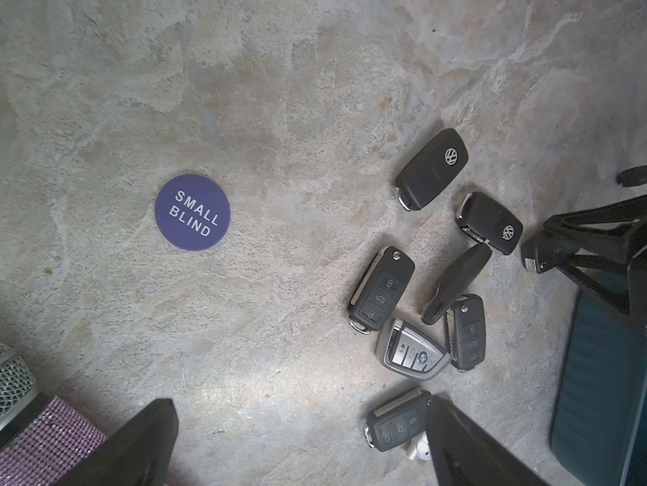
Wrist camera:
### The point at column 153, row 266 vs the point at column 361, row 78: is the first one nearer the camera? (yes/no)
yes

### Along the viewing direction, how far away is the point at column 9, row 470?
12.0 cm

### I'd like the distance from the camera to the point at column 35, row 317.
15.0 cm

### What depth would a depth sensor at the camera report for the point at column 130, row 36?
15.6 cm

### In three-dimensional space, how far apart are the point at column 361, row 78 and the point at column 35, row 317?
26.2 cm

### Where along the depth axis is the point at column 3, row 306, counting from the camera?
14.4 cm

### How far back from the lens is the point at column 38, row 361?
15.2 cm

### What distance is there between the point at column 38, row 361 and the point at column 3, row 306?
3.7 cm

